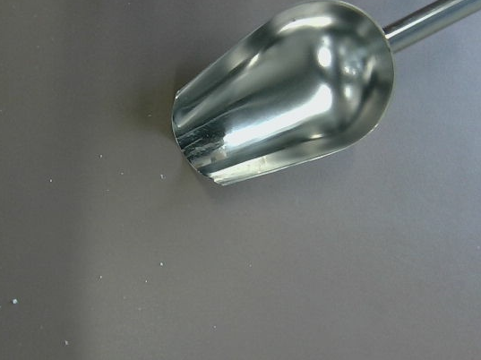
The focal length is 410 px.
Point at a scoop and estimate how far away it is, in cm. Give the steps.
Location: (291, 90)
Edge pixels: (298, 5), (379, 118)
Size in pixels = sqrt((379 - 298)^2 + (118 - 5)^2) = 139 px
Physical size ≈ 8.9 cm
Depth = focal length * physical size / size in pixels = 410 * 8.9 / 139 = 26.3 cm
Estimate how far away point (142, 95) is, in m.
0.287
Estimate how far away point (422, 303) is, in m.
0.324
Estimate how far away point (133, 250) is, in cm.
29.1
